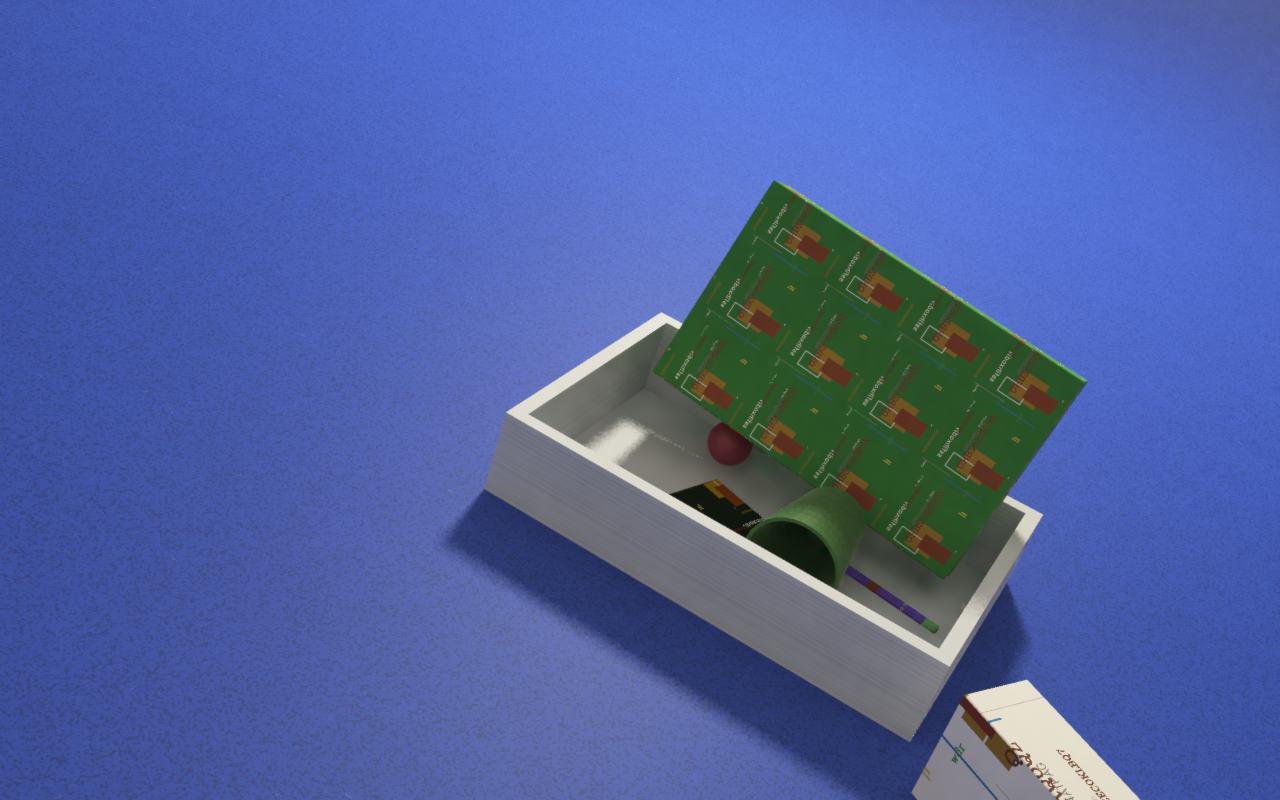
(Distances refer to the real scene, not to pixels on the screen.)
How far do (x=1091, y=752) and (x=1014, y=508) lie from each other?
0.309 m

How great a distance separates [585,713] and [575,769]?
53 millimetres

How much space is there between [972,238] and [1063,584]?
0.742 meters

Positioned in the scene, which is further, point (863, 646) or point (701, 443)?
point (701, 443)

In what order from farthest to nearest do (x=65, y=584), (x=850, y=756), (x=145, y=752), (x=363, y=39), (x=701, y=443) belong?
1. (x=363, y=39)
2. (x=701, y=443)
3. (x=850, y=756)
4. (x=65, y=584)
5. (x=145, y=752)

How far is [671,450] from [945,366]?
0.831 ft

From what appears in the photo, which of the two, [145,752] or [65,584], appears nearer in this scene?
[145,752]

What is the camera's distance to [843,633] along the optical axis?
1.061 m

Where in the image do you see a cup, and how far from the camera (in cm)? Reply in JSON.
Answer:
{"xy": [826, 521], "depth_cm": 113.0}

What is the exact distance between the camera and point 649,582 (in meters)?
1.129

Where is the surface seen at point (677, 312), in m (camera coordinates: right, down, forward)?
(0.039, -0.090, 1.525)

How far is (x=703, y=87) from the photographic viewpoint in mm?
2138

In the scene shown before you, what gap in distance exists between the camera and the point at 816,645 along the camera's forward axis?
42.35 inches

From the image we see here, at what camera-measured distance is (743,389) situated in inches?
49.06

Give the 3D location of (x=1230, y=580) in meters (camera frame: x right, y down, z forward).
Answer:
(0.554, 0.169, 1.388)

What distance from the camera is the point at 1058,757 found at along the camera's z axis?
94.7cm

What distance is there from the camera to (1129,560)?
4.481ft

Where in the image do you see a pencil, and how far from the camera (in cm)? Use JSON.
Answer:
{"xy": [892, 599], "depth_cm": 119.2}

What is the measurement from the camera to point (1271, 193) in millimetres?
2510
